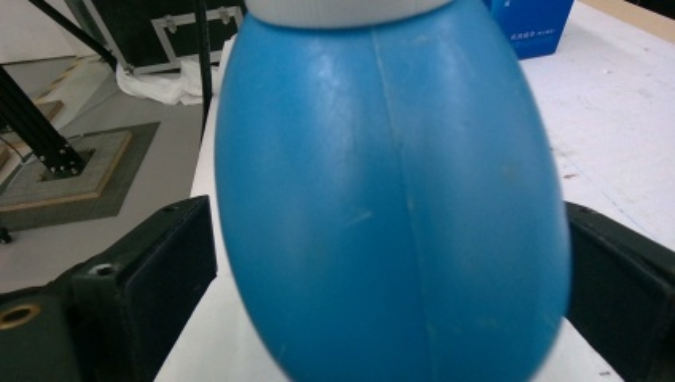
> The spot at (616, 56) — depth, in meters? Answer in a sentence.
The spot at (616, 56) is at a depth of 0.361 meters.
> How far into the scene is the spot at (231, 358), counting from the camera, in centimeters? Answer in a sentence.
The distance from the camera to the spot at (231, 358) is 18.7 centimeters.
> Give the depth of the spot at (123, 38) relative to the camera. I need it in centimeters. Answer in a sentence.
From the lens, the spot at (123, 38) is about 168.4 centimeters away.
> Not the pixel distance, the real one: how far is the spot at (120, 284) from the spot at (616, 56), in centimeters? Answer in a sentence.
In the real scene, the spot at (120, 284) and the spot at (616, 56) are separated by 47.6 centimeters, point to point.
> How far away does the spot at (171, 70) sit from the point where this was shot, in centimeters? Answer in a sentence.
Looking through the camera, the spot at (171, 70) is about 179.8 centimeters away.
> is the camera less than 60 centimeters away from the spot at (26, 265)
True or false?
false
